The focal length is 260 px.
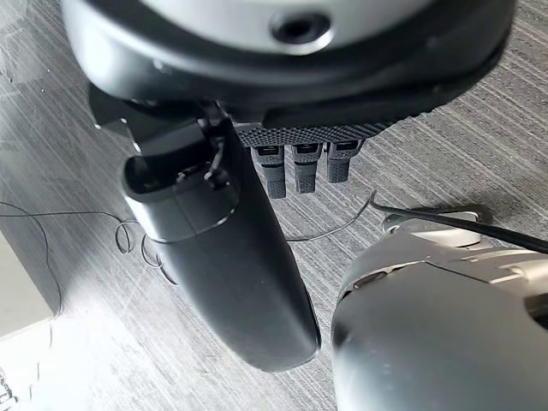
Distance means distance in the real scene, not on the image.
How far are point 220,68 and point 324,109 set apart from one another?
0.025m

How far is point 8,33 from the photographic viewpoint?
110.7 centimetres

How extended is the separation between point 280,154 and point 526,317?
5.92 inches

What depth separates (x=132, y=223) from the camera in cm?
92.3

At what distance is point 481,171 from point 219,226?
0.640m

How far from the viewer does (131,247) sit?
949 millimetres

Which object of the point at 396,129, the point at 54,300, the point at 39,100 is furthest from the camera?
the point at 54,300

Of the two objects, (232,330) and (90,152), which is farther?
(90,152)

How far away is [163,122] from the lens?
0.060 metres

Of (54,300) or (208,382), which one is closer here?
(208,382)

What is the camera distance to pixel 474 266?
17.6cm

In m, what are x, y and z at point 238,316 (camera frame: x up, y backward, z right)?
(-0.033, -0.085, -0.011)

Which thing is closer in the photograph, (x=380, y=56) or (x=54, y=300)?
(x=380, y=56)

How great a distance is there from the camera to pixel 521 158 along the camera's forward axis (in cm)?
49.7

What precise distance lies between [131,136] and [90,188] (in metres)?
1.164

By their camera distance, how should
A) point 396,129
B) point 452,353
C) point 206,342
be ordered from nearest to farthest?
point 452,353
point 396,129
point 206,342

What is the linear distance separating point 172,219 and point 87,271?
4.368 feet

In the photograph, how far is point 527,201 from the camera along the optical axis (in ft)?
1.649

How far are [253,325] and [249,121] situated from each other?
6.6 centimetres

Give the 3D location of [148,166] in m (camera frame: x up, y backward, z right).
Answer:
(0.012, -0.063, -0.030)

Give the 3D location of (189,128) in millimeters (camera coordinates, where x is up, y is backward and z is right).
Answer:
(20, -61, -20)

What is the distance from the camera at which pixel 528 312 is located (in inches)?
4.98

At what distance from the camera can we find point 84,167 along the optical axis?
0.995 m
